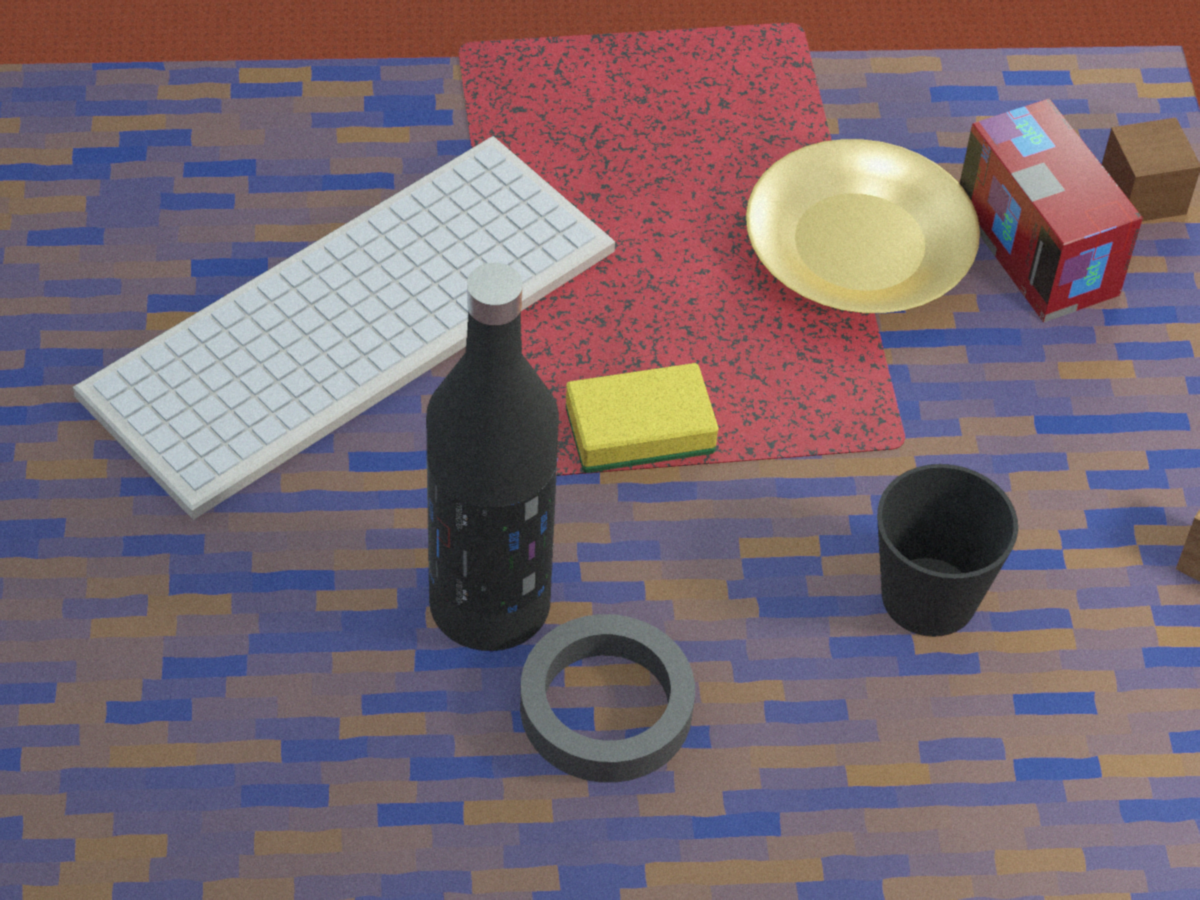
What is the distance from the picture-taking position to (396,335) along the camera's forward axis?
1.801 m

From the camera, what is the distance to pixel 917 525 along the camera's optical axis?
5.577ft

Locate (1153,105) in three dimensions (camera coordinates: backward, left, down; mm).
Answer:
(-1985, -406, -252)

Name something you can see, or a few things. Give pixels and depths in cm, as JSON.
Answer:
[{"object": "cube", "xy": [1153, 167], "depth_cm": 187.9}]

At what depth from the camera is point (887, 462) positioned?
1773mm

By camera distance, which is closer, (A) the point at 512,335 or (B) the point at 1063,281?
(A) the point at 512,335

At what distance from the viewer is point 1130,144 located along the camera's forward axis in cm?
189.1

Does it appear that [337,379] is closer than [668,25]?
Yes

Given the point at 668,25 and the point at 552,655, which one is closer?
the point at 552,655

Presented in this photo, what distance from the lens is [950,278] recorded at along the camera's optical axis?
1845mm

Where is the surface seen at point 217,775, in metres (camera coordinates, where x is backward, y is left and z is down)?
(-1.609, 0.227, 0.193)

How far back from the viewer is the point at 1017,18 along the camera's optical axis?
3139 millimetres

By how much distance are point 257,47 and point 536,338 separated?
4.387 ft

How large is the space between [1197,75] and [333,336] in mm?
1596

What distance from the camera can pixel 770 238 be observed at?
1869mm

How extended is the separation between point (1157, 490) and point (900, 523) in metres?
0.194

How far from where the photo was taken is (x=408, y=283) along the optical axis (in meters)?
1.826

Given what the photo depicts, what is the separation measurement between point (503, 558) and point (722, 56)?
21.87 inches
